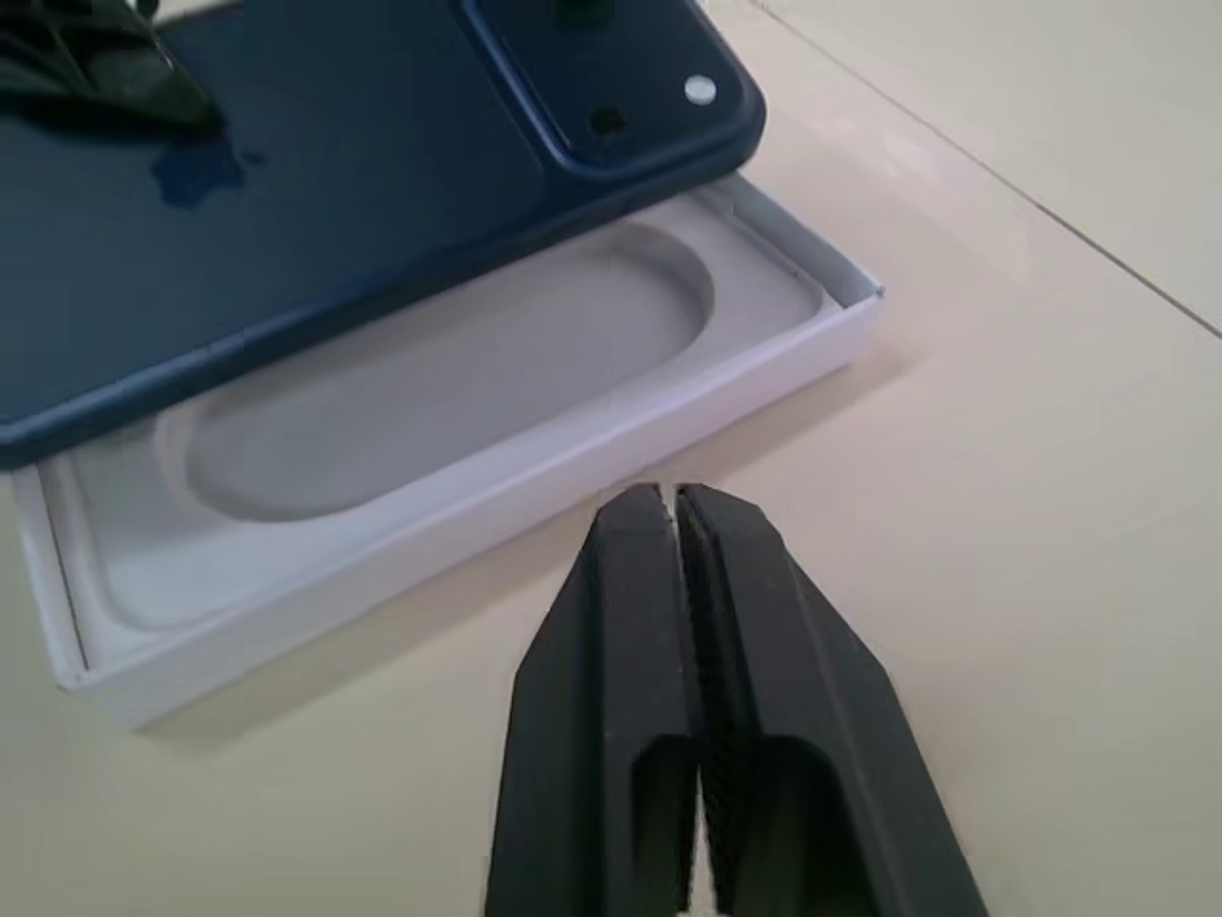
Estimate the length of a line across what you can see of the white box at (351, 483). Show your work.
Real size: about 19.3 cm
Endpoints: (40, 615), (859, 270)
Size in the image = sqrt((859 - 40)^2 + (615 - 270)^2) = 889 px
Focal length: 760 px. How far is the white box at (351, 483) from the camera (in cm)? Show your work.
Distance = focal length * real size / size in the image = 760 * 19.3 / 889 = 16.5 cm
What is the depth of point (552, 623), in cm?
7.3
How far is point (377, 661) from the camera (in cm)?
15.7
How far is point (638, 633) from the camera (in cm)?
6.7
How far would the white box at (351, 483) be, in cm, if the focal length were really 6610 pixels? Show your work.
Distance = focal length * real size / size in the image = 6610 * 19.3 / 889 = 143.5 cm
